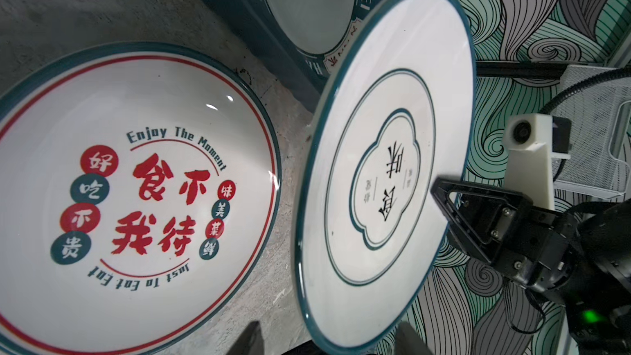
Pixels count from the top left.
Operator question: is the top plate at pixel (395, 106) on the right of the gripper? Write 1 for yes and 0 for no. 1
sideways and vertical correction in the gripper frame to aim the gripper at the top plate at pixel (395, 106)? 4.0 cm to the right, 5.1 cm up
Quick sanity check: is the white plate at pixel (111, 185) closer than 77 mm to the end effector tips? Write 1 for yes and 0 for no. 0
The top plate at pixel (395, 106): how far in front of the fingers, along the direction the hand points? 9.4 cm
